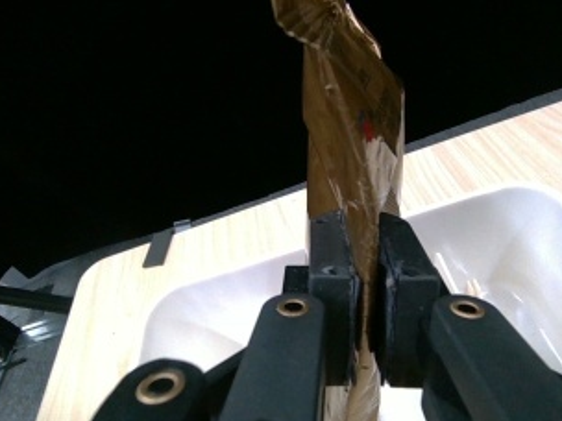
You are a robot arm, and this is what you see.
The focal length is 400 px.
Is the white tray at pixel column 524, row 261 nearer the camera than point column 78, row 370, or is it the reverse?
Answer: white tray at pixel column 524, row 261
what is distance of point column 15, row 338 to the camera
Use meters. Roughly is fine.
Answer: 1.37
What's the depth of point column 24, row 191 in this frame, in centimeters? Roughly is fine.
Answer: 111
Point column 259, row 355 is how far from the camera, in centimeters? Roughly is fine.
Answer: 6
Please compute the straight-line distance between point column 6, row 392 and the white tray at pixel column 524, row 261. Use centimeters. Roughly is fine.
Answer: 147
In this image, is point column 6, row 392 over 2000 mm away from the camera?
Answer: No.
